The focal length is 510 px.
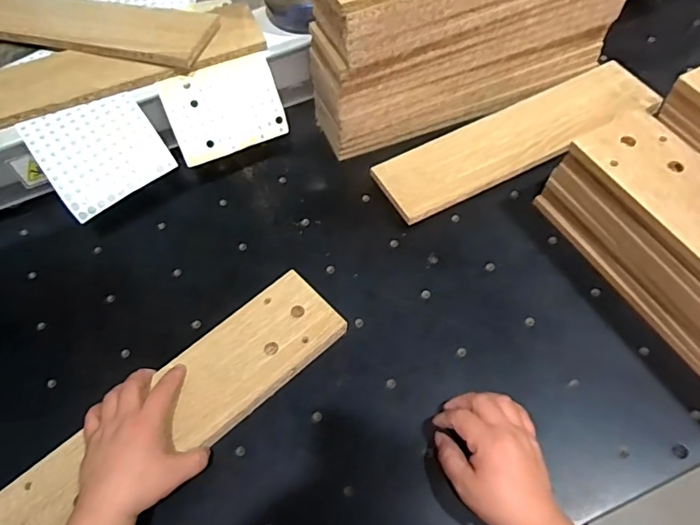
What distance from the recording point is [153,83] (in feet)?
1.950

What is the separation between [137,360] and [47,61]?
0.375 metres

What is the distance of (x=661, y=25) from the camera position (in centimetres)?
80.4

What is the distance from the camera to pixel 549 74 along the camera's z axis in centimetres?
71.1

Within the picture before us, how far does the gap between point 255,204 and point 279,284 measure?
138 millimetres

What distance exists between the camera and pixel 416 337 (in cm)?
54.5

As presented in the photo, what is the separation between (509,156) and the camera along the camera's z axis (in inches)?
25.43

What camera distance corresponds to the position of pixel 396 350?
535mm

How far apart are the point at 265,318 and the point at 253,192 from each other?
19.5cm

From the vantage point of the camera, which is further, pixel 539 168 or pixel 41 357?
pixel 539 168

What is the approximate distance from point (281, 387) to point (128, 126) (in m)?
0.348

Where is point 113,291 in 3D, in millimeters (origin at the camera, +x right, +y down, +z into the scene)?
(-274, 34, 571)

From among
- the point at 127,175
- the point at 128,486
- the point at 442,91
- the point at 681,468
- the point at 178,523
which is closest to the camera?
the point at 128,486

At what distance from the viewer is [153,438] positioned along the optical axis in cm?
42.4

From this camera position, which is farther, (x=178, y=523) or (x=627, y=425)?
(x=627, y=425)

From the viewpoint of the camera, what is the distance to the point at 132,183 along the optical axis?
1.872 ft

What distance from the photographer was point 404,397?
0.509 m

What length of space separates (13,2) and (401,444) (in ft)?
2.405

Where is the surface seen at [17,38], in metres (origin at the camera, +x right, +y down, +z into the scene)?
(-0.417, -0.280, 0.623)

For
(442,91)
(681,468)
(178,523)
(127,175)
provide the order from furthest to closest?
(442,91), (127,175), (681,468), (178,523)

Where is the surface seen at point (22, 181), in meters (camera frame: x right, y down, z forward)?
(-0.384, -0.095, 0.577)

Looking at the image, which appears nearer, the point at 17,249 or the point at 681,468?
the point at 681,468

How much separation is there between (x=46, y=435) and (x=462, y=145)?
574 millimetres
